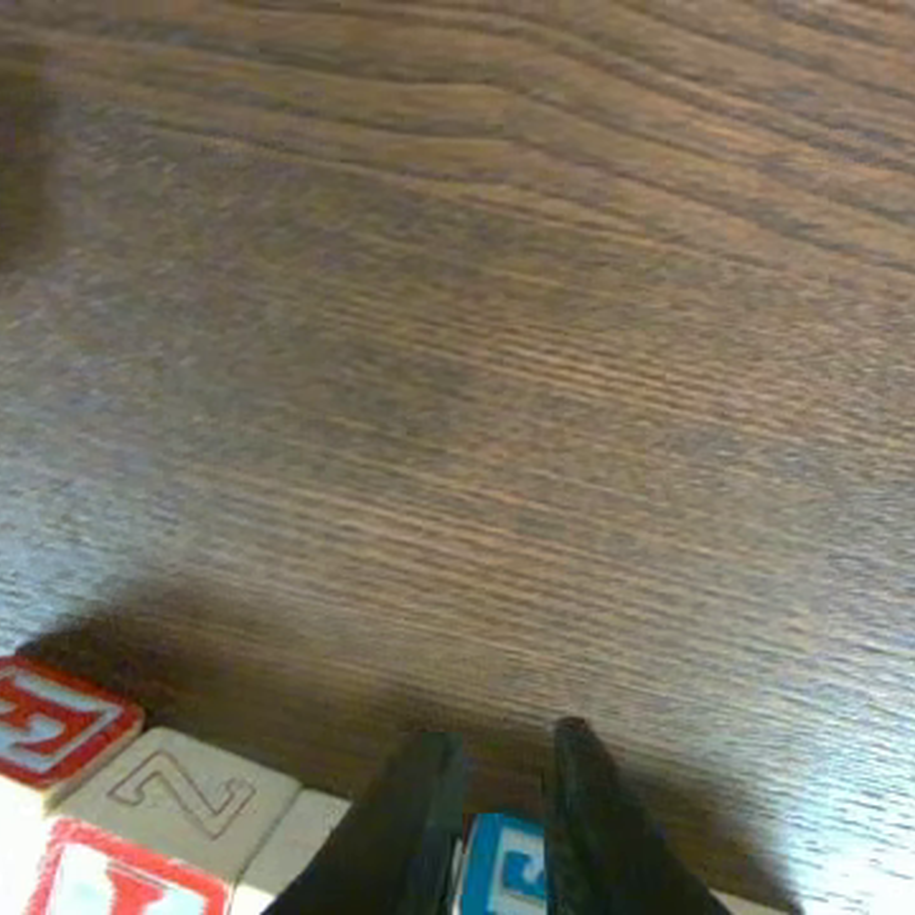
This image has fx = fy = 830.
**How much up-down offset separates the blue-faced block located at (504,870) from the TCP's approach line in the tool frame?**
Down: 1.8 inches.

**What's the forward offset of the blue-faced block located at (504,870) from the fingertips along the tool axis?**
0.8 inches.

